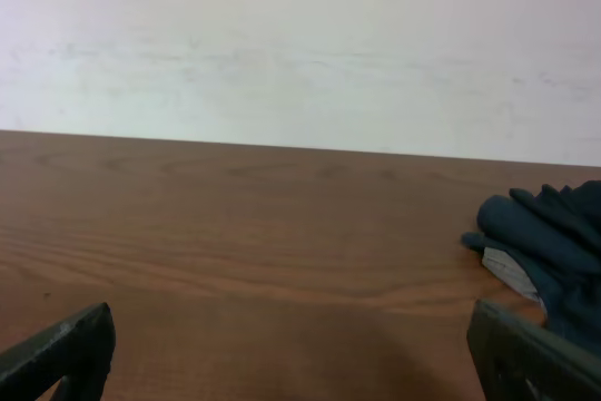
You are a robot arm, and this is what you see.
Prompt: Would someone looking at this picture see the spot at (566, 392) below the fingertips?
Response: Yes.

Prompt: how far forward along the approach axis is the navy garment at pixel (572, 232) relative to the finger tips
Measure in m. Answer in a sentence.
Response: The gripper's remaining advance to be level with the navy garment at pixel (572, 232) is 0.226 meters.

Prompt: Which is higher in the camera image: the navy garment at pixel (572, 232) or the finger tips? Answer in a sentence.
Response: The navy garment at pixel (572, 232) is higher in the camera image.

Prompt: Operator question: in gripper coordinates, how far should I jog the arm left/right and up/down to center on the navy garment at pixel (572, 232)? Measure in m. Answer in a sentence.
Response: Aligning the claw with the navy garment at pixel (572, 232) in the end effector's frame takes 0.268 meters to the right and 0.098 meters down.

